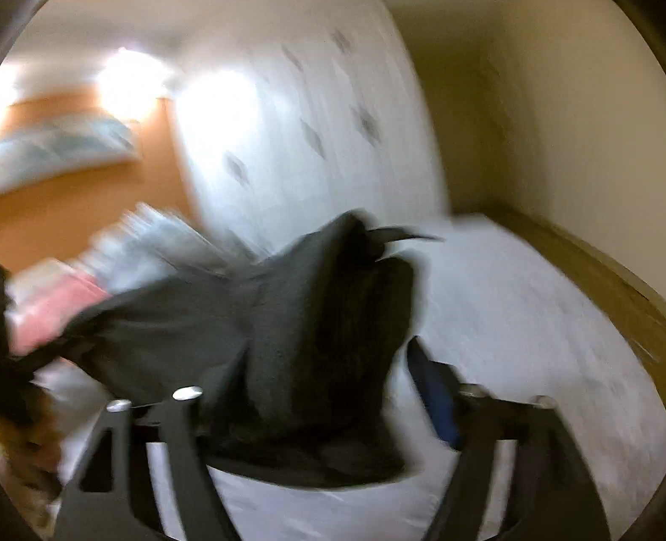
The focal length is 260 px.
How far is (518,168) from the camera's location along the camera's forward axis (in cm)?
238.2

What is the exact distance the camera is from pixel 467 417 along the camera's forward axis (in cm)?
6.1

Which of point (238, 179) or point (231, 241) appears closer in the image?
point (231, 241)

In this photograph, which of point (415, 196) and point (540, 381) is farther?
point (415, 196)

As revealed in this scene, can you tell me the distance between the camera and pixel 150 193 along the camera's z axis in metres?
1.739

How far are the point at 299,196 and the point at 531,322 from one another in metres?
2.019

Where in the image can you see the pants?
[267,335]

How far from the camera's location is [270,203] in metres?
2.266

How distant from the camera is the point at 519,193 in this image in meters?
2.538

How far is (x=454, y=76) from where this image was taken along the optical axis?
242.9 cm

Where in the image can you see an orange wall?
(77, 199)

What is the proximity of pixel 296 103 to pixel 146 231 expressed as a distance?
1539 mm

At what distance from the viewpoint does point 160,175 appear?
1835 mm

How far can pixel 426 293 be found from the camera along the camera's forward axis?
70.6 centimetres

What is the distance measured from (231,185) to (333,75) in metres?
1.384

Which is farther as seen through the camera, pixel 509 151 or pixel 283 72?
pixel 509 151

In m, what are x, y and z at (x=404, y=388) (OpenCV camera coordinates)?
(0.128, 0.211, 0.421)

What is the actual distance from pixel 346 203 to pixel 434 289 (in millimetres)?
1528

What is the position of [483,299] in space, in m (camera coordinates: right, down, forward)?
(0.391, 0.075, 0.594)
